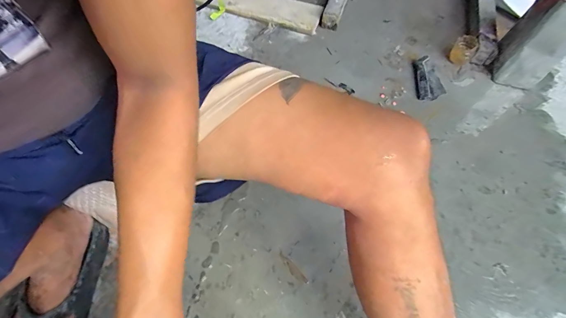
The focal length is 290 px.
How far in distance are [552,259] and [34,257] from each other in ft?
2.90

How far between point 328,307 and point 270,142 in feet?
1.17

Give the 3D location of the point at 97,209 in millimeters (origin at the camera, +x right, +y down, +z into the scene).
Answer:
(-299, 82, 466)

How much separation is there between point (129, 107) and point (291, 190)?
184mm

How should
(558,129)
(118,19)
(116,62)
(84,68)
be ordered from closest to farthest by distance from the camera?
1. (118,19)
2. (116,62)
3. (84,68)
4. (558,129)

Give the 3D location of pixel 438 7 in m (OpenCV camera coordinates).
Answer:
(0.521, -0.507, 0.971)

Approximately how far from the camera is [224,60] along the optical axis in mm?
361

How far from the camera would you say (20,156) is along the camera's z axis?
0.31 meters

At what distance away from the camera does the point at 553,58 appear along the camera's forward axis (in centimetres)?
73.7

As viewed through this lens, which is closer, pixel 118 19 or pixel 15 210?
pixel 118 19

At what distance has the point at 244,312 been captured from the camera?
0.51 metres

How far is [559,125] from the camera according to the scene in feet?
2.41

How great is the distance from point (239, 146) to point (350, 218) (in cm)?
15.5

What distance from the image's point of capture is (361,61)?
0.83 meters

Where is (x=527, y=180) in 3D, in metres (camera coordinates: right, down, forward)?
(0.550, 0.049, 0.651)

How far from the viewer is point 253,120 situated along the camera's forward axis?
32.2 cm

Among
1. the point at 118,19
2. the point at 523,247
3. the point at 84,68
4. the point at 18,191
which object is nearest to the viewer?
the point at 118,19

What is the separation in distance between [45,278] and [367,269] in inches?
18.20

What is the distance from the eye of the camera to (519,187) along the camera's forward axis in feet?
2.12

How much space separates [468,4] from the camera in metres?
0.96

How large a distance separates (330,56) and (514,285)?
68.2 centimetres

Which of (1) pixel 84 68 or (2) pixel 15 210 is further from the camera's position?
(2) pixel 15 210

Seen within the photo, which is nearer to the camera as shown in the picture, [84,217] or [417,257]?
[417,257]
